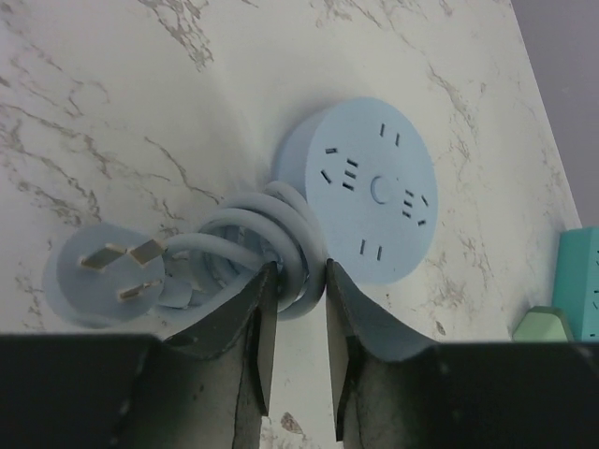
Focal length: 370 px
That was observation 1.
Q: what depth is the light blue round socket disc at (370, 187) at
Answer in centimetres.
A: 19.1
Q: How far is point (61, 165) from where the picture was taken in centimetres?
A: 14.2
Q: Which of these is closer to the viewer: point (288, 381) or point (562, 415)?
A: point (562, 415)
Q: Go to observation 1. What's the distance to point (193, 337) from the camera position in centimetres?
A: 7.7
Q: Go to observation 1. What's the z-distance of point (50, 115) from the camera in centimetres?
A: 14.2
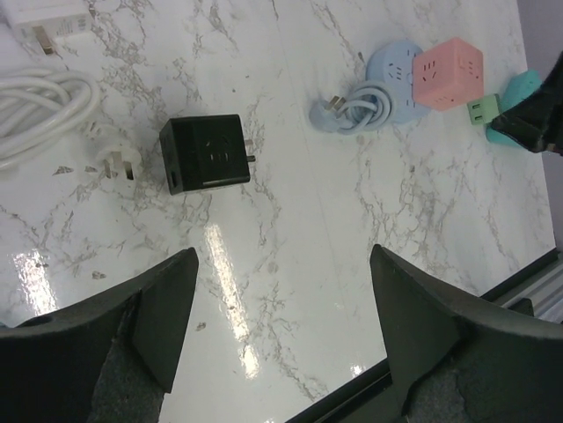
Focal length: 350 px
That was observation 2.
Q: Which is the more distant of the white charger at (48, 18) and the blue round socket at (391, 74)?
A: blue round socket
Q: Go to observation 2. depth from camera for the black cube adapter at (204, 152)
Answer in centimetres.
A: 27.8
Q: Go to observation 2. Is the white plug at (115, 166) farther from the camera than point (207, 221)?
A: nope
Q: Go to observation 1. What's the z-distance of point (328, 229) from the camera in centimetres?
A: 17.2
